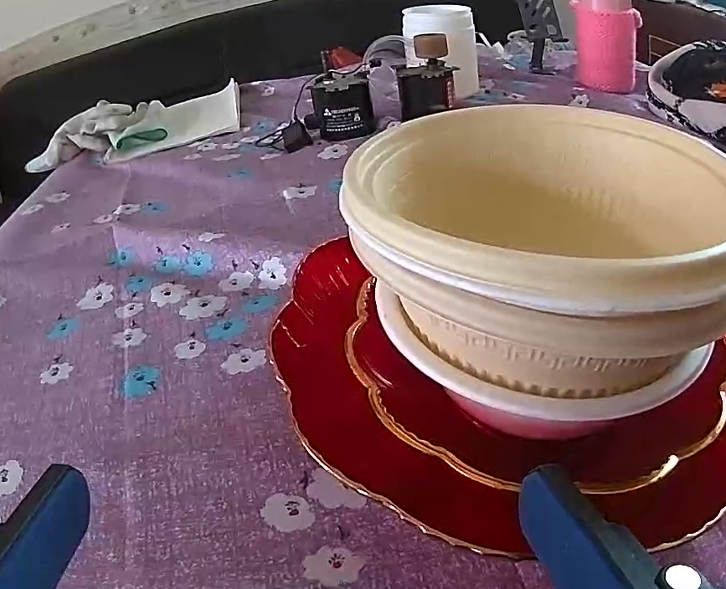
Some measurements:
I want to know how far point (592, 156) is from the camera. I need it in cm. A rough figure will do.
Its depth is about 20 centimeters.
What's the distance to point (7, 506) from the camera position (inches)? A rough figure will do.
It's 7 inches away.
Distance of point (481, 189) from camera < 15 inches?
yep
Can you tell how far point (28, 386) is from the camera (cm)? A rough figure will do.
It's 25 centimeters away.
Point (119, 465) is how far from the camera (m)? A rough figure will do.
That's 0.20 meters.
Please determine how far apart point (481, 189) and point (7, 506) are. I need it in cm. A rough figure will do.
Close to 25 centimeters.
